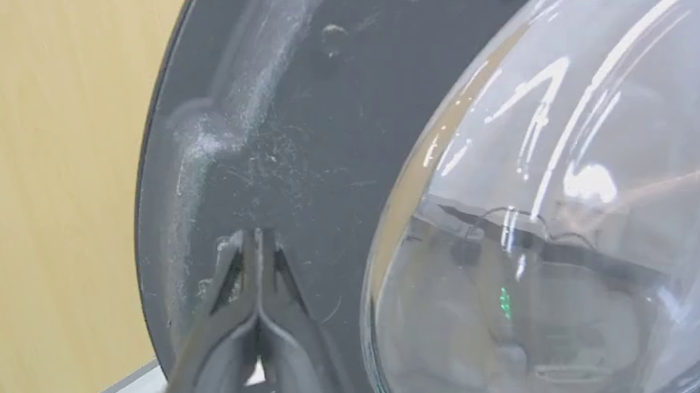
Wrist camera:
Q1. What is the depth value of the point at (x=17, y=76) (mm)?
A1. Roughly 506mm from the viewpoint.

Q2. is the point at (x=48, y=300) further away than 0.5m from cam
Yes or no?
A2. yes

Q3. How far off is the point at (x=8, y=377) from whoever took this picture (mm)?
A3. Around 591mm.

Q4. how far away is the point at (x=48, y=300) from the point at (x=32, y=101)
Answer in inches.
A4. Just about 11.3in.

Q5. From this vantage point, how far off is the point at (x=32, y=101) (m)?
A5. Estimated at 0.525m.

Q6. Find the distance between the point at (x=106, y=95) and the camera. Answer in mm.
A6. 585mm from the camera.

